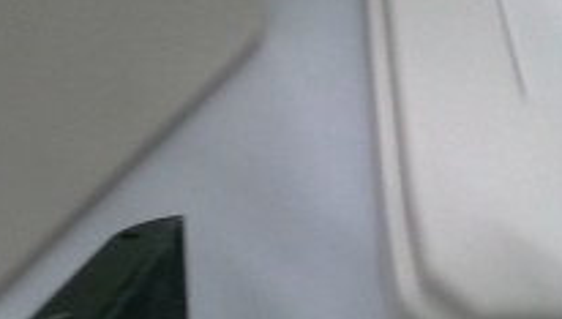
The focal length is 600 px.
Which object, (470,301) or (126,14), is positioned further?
(126,14)

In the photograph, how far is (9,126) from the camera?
0.474ft

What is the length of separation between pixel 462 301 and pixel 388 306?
27mm

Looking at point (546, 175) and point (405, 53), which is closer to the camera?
point (546, 175)

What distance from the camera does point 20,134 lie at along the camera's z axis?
14.8 cm

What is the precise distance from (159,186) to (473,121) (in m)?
0.09

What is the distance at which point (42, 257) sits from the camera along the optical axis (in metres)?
0.17

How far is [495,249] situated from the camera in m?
0.13

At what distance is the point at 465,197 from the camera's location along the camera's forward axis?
0.467 ft

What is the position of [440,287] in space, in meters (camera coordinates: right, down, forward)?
(0.037, 0.029, 0.132)

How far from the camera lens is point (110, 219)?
179 mm

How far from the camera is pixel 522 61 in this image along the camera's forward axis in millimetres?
176

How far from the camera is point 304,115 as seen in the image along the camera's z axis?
0.20 metres

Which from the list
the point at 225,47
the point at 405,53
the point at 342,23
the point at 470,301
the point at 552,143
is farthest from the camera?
the point at 342,23

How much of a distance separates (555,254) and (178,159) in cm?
11.4

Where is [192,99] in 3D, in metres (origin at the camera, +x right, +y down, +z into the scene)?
(-0.028, -0.019, 0.197)

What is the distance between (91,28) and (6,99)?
2.7 cm

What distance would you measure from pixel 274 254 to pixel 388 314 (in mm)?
37

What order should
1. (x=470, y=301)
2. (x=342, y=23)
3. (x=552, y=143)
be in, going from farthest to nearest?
(x=342, y=23), (x=552, y=143), (x=470, y=301)

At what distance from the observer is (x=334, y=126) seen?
0.637ft

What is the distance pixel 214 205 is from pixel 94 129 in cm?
4.0

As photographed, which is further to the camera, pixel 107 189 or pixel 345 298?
pixel 107 189

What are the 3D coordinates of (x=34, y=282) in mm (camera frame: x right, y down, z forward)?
(-68, 34, 167)
